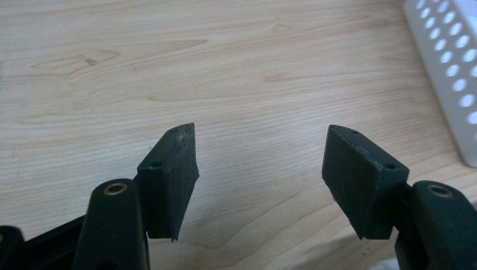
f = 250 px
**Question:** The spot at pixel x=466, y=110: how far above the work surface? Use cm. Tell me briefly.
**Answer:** It's 2.1 cm up.

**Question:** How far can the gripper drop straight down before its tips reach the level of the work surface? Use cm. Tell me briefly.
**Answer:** The tips are 4.5 cm up.

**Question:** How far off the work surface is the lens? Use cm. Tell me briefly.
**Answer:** The camera is at 14.6 cm.

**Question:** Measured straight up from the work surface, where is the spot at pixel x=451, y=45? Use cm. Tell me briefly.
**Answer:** It's 3.2 cm up.

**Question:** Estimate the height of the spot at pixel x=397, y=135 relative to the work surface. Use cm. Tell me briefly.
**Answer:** It's 0.0 cm up.

